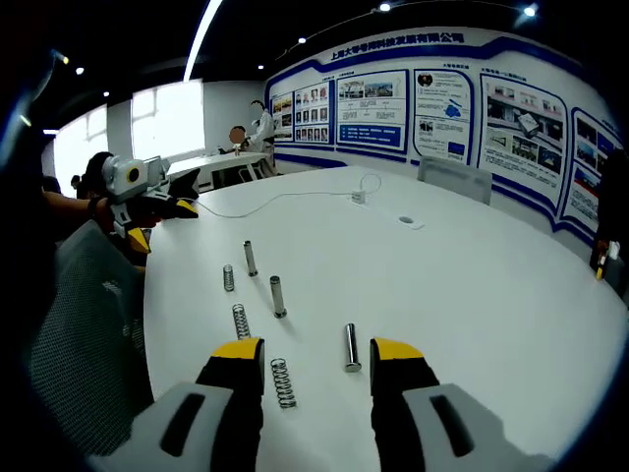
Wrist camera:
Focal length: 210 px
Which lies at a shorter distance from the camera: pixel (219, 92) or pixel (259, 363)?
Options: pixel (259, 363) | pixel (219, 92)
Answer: pixel (259, 363)
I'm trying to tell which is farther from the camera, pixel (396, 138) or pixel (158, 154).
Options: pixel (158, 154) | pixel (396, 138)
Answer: pixel (158, 154)
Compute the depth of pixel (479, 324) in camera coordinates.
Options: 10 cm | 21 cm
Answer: 21 cm
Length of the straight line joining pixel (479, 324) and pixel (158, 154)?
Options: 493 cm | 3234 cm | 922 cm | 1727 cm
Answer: 493 cm
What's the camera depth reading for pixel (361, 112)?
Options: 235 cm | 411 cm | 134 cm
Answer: 235 cm
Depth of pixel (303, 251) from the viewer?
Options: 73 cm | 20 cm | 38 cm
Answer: 38 cm
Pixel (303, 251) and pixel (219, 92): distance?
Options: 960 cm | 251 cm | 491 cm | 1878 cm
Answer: 491 cm
